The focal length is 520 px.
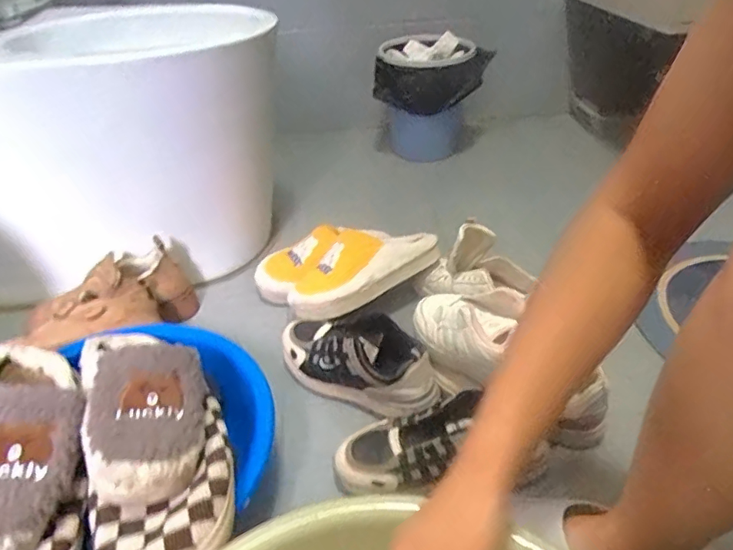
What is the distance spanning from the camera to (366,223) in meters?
1.47

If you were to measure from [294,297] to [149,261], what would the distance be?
24.4cm

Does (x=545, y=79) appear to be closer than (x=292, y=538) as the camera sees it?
No

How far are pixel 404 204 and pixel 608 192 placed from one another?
46.46 inches

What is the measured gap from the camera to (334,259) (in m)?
0.78

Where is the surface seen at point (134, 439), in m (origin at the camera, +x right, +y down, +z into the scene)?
(-0.205, 0.145, 0.462)

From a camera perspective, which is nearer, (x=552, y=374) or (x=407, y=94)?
(x=552, y=374)

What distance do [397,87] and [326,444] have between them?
76.1 centimetres

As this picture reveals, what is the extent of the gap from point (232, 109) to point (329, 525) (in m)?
0.83

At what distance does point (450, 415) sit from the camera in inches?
24.32

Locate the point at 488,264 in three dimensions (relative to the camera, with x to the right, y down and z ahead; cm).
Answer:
(18.4, -1.6, 79.0)

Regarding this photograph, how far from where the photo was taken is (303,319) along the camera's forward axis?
2.489 ft

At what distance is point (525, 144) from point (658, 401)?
1.47 m

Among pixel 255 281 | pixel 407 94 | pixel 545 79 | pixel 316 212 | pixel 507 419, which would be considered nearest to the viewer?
pixel 507 419

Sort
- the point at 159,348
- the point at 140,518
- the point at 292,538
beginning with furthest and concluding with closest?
the point at 159,348 > the point at 140,518 > the point at 292,538

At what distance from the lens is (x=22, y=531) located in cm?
41.7

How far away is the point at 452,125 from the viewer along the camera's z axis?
3.889ft

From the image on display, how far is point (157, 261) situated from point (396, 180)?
0.83 m

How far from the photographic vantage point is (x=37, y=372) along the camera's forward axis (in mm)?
576

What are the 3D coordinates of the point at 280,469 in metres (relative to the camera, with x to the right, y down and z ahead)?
(-0.103, 0.234, 0.628)

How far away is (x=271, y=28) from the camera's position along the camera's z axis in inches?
31.29

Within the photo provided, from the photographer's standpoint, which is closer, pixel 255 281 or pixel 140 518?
pixel 140 518

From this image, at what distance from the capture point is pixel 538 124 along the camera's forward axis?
169.3 cm
